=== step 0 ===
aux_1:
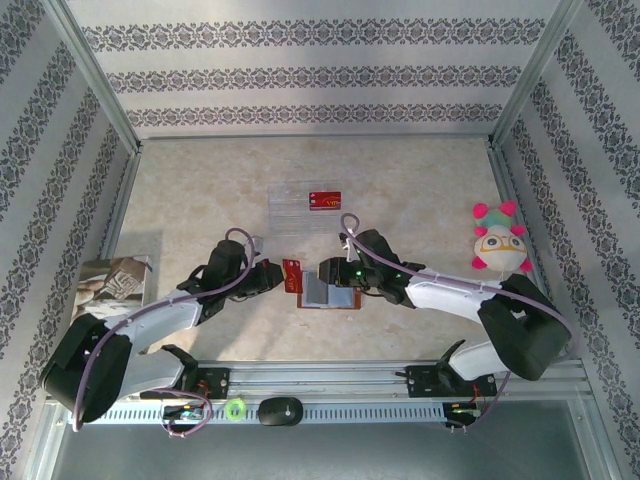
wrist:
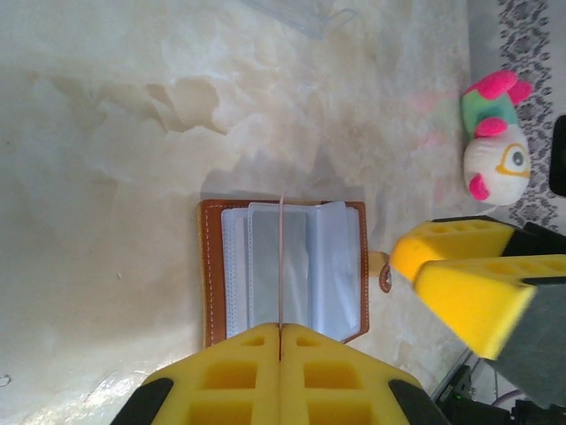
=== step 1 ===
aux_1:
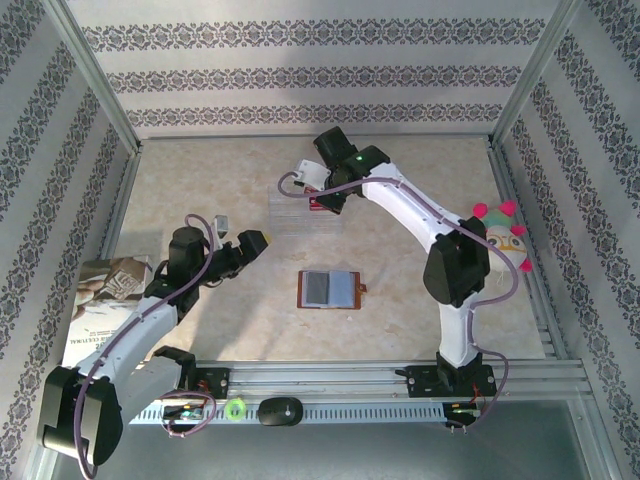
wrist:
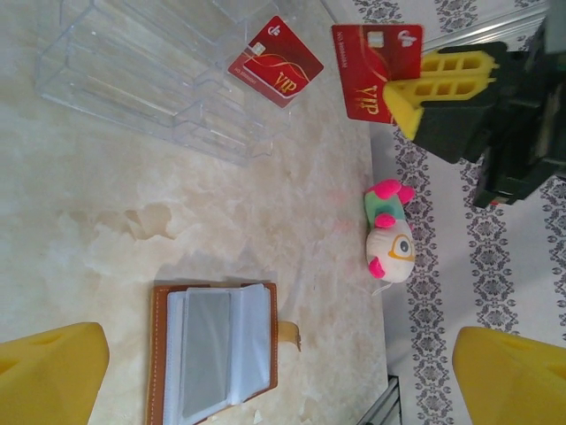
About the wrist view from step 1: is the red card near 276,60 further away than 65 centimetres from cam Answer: no
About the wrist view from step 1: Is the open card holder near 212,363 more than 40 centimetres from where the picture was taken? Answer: no
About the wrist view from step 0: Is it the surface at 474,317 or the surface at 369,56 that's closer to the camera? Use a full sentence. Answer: When the surface at 474,317 and the surface at 369,56 are compared by distance to the camera, the closer is the surface at 474,317.
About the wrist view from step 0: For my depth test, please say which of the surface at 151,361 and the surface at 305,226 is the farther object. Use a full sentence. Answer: Given the surface at 151,361 and the surface at 305,226, the farther one from the lens is the surface at 305,226.
